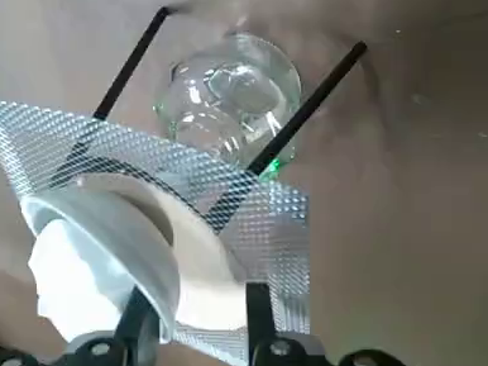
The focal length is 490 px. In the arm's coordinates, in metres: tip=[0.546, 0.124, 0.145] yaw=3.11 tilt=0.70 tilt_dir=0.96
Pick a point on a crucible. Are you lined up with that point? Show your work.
Crucible: pixel (109, 246)
Spot straight below the gripper: (221, 272)
Error right in the image ≈ -0.026 m
Error up in the image ≈ 0.026 m
Image right, in the arm's axes = (cos(yaw), sin(yaw)) = (cos(3.11), sin(3.11)) = (-1.000, 0.032)
Image up, in the arm's axes = (-sin(yaw), cos(yaw)) = (-0.032, -1.000)
Move = error right · image right + error up · image up = -0.026 · (-1.000, 0.032) + 0.026 · (-0.032, -1.000) = (0.025, -0.027) m
New position = tip + move = (0.546, 0.124) + (0.025, -0.027) = (0.571, 0.097) m
Length of the move = √(0.025² + (-0.027)²) = 0.037 m
Lined up (within 0.02 m)? 0.037 ≥ 0.02, so no
